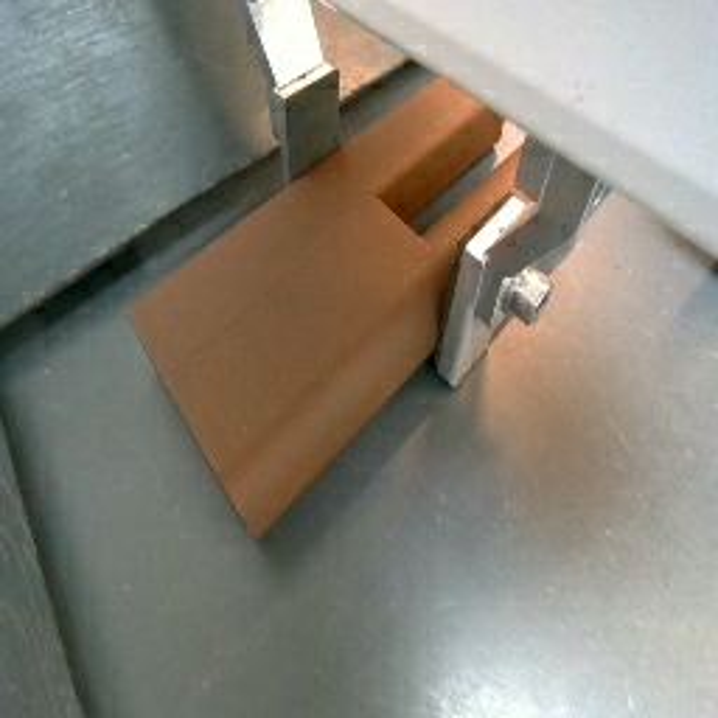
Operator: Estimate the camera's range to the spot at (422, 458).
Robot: About 12.5 cm.
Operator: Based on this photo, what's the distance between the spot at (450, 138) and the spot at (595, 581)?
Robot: About 12.3 cm.
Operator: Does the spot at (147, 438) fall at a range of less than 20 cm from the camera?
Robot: Yes.
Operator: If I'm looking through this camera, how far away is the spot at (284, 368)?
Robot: About 11.7 cm.
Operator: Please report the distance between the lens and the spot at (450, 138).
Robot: About 16.8 cm.
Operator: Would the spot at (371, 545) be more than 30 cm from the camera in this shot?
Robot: No.
